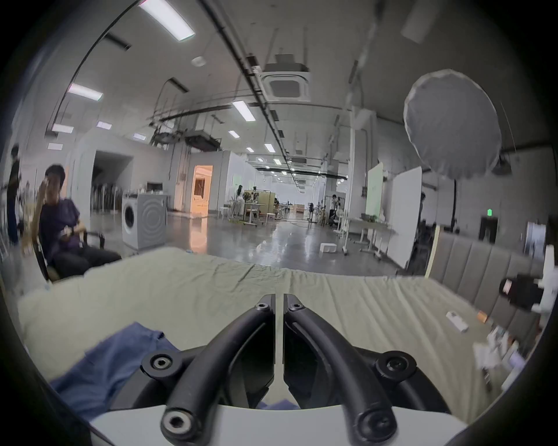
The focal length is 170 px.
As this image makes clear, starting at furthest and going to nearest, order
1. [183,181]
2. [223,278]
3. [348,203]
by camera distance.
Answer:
[183,181] → [348,203] → [223,278]

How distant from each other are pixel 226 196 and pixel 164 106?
4699 millimetres

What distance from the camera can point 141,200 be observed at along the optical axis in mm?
1766

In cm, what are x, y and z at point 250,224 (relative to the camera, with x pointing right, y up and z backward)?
(-98.9, -1.9, -557.9)

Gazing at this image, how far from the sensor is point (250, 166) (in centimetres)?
749.5

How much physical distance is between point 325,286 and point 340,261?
84.46 inches

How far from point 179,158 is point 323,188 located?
666.8 centimetres

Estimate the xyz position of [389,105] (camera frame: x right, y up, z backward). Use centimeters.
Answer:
(357.3, 383.2, -363.2)

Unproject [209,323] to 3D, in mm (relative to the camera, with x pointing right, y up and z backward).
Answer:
(-218, -310, -427)

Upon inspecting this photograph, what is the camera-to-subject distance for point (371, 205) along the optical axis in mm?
3904

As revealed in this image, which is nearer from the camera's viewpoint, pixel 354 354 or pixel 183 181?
pixel 354 354

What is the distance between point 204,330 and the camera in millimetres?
389

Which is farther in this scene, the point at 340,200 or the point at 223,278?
the point at 340,200

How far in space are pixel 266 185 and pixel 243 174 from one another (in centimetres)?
123.7

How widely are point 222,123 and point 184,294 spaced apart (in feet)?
25.73

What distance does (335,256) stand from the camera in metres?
3.05

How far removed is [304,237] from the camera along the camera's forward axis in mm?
4549

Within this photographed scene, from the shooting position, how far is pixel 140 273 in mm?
594

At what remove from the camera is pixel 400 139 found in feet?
17.72

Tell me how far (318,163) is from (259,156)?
2856 mm

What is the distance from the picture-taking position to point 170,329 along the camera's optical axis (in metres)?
0.35

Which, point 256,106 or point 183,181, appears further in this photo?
point 183,181

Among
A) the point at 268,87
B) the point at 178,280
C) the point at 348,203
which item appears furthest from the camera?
the point at 348,203
